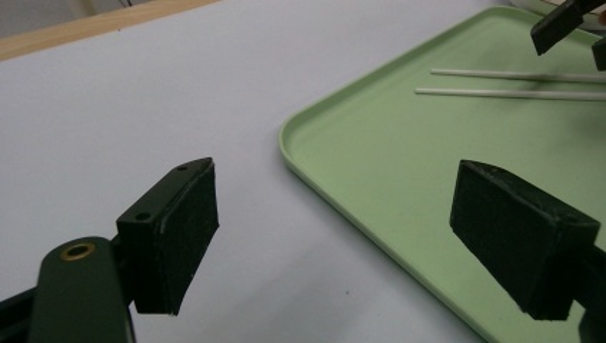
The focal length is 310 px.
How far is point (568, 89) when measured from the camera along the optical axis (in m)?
0.29

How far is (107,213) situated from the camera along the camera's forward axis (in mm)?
188

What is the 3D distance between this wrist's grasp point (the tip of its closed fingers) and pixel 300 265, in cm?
7.8

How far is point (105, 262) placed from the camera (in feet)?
0.20

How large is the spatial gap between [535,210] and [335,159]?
0.498ft

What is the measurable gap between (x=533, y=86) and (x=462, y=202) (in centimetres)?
27.2

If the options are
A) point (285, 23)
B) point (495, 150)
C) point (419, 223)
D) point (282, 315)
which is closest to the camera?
point (282, 315)

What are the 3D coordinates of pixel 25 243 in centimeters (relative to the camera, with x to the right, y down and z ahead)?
(-15.7, 4.1, 17.4)

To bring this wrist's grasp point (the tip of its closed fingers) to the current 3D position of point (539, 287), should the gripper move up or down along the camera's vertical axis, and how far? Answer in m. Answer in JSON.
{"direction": "down", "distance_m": 0.025}

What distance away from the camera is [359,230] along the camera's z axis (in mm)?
185

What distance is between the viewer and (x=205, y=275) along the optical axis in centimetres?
16.5

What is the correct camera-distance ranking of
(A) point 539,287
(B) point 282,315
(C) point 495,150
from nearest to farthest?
(A) point 539,287, (B) point 282,315, (C) point 495,150

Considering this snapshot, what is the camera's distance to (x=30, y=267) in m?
0.17

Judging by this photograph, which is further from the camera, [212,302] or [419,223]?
[419,223]

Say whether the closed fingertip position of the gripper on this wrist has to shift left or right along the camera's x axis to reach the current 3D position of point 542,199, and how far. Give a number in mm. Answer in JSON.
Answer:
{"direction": "right", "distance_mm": 48}

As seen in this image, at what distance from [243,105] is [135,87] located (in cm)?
9.8

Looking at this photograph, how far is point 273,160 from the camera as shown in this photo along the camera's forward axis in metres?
0.22

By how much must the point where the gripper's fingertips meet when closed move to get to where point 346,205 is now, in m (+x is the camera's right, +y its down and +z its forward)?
(0.016, 0.018, 0.073)

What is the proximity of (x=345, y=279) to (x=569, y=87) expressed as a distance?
295mm

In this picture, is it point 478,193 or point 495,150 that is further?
point 495,150

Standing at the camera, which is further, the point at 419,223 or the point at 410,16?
the point at 410,16

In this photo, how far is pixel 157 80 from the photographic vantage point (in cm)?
27.5

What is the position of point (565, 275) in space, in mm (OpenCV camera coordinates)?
(58, 23, 68)

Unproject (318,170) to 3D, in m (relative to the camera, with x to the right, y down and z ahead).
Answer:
(0.010, -0.001, 0.210)

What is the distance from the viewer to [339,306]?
0.516ft

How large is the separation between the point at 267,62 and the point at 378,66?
0.11 meters

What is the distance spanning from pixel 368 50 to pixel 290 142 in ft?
0.52
